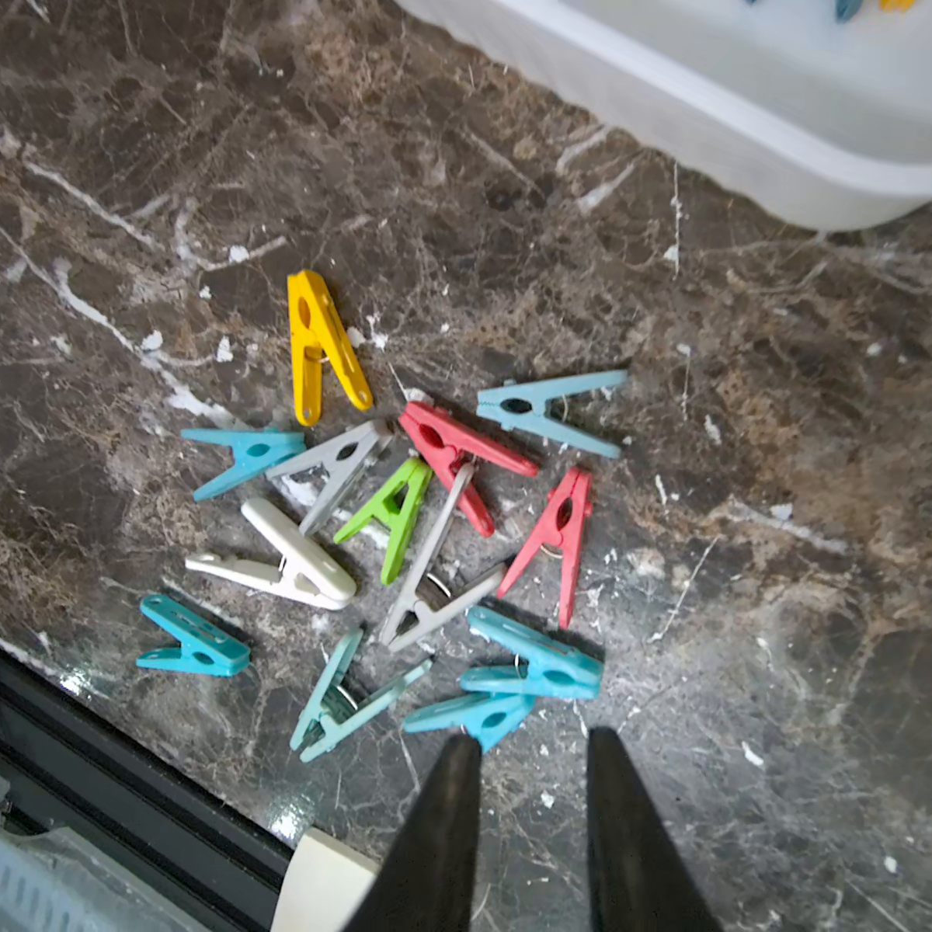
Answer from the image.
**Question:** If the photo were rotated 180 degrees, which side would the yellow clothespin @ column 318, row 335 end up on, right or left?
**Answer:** Right

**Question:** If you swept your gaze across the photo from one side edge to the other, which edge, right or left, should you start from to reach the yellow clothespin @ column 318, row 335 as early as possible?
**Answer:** Left

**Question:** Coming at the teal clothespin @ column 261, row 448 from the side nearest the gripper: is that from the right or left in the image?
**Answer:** Right

